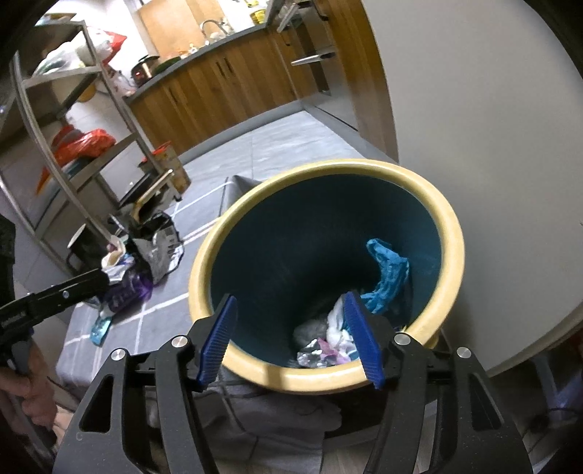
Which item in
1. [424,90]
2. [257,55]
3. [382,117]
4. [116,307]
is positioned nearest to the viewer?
[424,90]

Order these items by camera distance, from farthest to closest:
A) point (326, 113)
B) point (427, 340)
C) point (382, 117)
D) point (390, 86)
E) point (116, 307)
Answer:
1. point (326, 113)
2. point (382, 117)
3. point (116, 307)
4. point (390, 86)
5. point (427, 340)

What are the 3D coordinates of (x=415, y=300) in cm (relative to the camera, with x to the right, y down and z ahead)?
(16.6, 8.0, 26.2)

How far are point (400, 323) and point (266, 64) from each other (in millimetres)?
1721

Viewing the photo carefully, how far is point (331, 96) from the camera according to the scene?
758 mm

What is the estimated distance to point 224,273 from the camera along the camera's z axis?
0.24 meters

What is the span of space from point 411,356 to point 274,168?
949 millimetres

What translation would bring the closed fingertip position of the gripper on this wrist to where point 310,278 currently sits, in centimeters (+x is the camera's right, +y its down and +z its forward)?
(3.0, 2.6, 24.1)

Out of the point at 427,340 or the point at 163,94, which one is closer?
the point at 427,340

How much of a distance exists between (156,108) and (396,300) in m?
1.90

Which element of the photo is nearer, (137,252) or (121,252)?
(137,252)

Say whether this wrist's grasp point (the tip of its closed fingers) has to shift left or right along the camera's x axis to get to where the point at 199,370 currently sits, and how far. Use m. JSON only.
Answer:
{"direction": "left", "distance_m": 0.033}

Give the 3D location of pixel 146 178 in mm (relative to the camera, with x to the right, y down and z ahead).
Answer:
(-666, -288, 846)

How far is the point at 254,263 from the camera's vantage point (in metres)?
0.29

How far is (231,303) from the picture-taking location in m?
0.11

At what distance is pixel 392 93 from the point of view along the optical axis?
212mm

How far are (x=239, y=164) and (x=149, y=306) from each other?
40.22 inches

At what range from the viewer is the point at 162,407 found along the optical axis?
0.04 m

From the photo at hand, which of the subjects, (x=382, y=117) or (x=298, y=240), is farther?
(x=382, y=117)

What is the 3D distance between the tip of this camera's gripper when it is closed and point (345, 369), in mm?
51

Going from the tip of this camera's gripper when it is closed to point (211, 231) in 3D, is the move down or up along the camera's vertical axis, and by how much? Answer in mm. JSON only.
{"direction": "up", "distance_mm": 47}

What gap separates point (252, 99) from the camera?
141.8 cm

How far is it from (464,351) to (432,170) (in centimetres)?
22.5

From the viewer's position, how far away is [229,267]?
25.5 centimetres

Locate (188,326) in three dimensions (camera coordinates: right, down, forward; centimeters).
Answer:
(-11.1, 9.3, 21.2)

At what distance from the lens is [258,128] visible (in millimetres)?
1552

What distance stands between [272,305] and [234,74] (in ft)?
5.38
